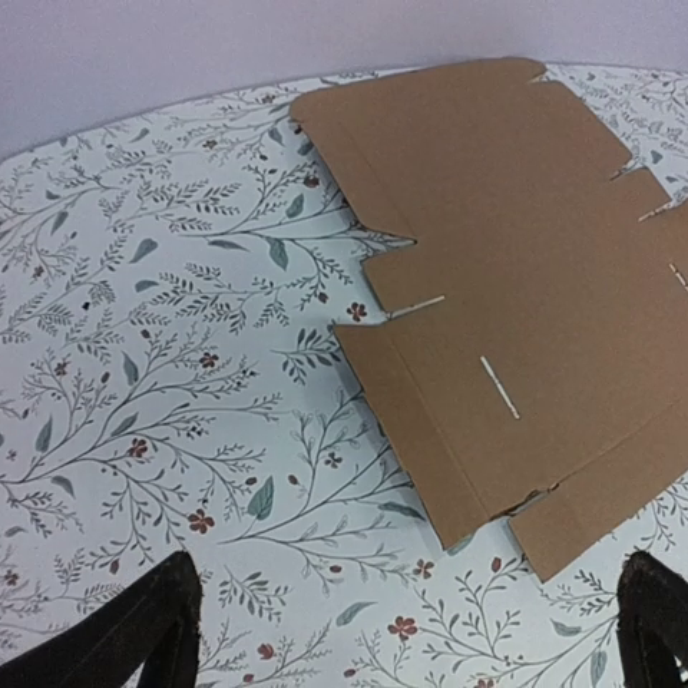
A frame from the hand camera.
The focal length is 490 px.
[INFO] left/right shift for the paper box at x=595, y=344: Right: 168 mm
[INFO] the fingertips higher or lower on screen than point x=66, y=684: Higher
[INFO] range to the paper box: 421 mm
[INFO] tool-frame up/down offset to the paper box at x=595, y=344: Down: 96 mm
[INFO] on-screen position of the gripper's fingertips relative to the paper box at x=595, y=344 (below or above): Below
